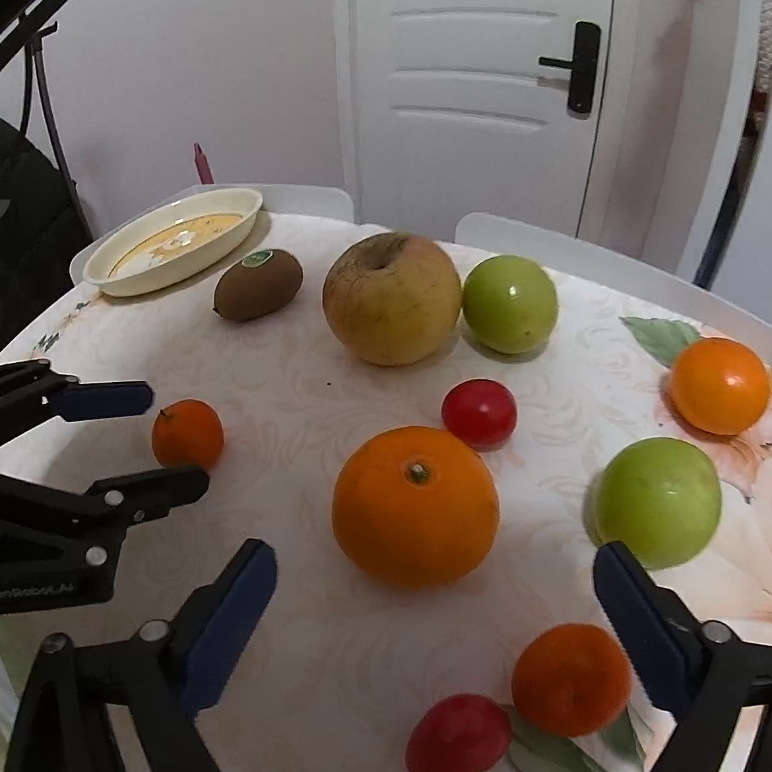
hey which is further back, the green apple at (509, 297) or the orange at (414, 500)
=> green apple
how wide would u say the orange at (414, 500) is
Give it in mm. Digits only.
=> 53
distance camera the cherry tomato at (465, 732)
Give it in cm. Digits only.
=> 8.9
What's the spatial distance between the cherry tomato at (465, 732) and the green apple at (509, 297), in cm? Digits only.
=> 18.2
